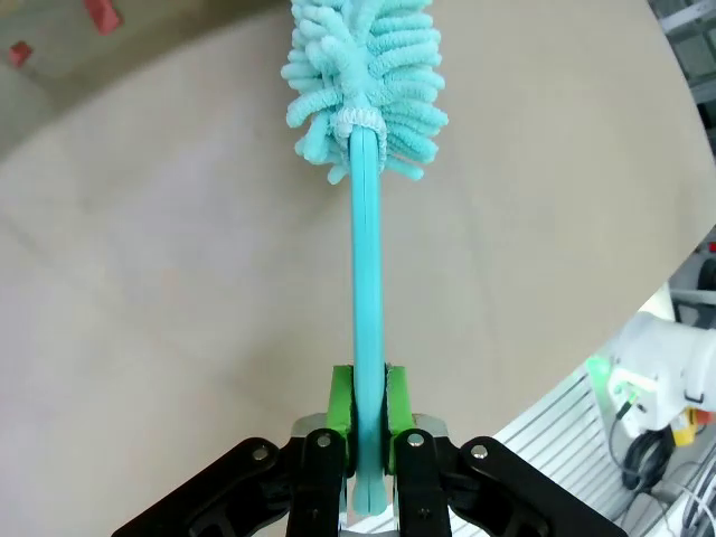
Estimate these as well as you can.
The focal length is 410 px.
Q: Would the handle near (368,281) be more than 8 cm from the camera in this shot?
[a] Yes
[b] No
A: a
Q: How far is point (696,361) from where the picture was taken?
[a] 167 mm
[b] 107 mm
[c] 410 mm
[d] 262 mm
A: c
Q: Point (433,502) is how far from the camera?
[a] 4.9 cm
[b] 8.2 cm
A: b
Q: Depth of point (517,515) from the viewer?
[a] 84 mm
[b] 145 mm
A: a
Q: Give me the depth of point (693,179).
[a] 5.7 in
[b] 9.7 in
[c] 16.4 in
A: c
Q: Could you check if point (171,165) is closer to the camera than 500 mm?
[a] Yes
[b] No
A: a
